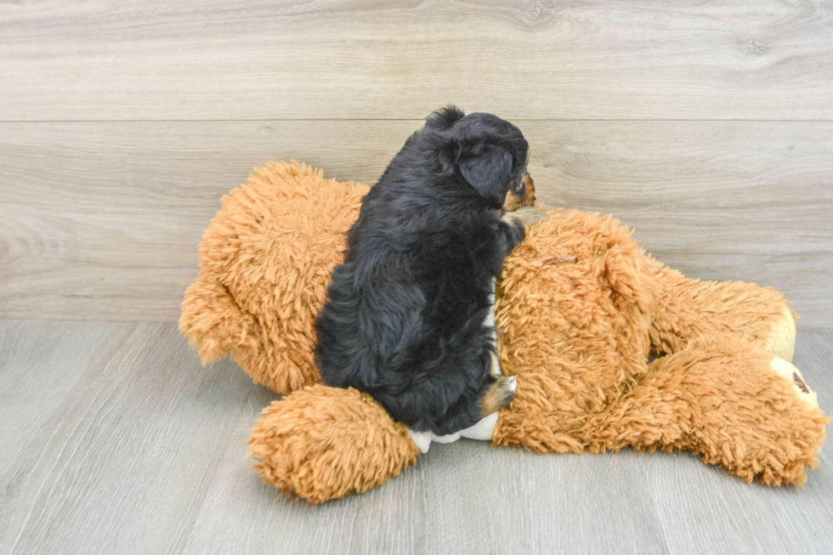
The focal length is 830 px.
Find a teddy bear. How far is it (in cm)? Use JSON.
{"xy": [552, 336], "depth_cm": 65.1}
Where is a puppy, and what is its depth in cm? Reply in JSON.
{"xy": [430, 277], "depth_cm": 61.9}
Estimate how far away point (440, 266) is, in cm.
61.9
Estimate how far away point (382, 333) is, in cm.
62.3
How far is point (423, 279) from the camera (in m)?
0.618
